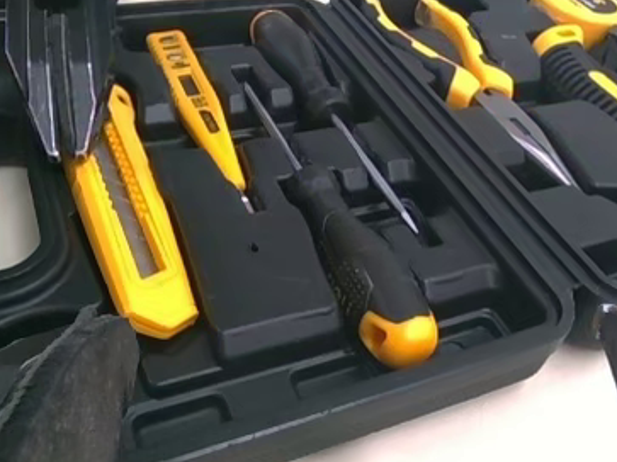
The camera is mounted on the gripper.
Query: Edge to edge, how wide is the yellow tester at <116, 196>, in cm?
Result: 2.6 centimeters
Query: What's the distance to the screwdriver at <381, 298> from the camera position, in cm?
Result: 20.2 centimeters
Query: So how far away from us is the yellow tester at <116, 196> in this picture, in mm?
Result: 224 millimeters
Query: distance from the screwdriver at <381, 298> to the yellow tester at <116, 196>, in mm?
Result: 96 millimeters
